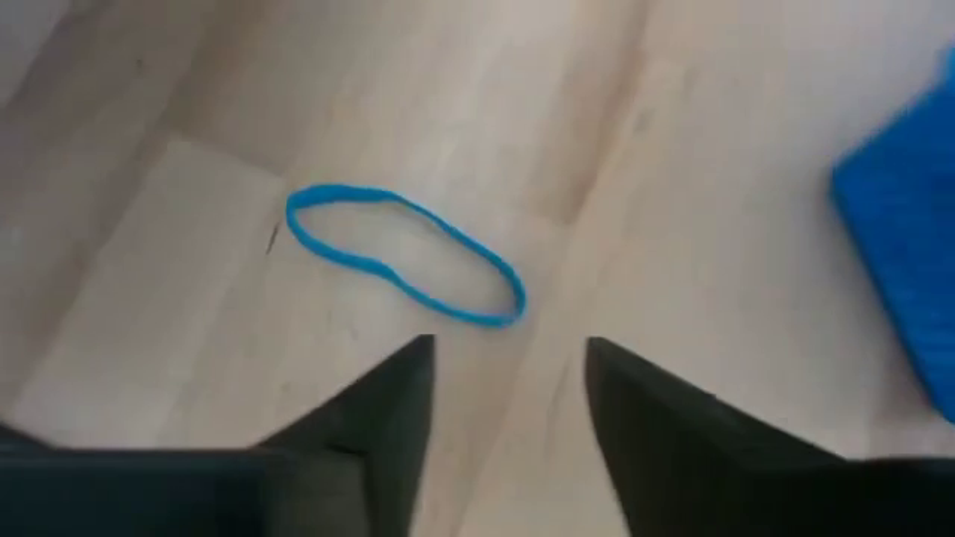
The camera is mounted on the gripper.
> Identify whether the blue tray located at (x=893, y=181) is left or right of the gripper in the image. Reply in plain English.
Measured against the claw, the blue tray located at (x=893, y=181) lies right.
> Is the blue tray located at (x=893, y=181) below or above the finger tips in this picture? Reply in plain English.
The blue tray located at (x=893, y=181) appears above the finger tips in the picture.
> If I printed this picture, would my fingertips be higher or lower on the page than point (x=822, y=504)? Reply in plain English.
In the picture, the fingertips appear higher than point (x=822, y=504).
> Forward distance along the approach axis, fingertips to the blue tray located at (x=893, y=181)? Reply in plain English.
Looking down the gripper's axis, the fingertips are behind the blue tray located at (x=893, y=181) by 4.3 cm.
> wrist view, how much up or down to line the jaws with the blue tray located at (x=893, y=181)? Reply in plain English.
In the wrist view, the vertical jog that puts the tool tip in line with the blue tray located at (x=893, y=181) is 3.2 cm up.
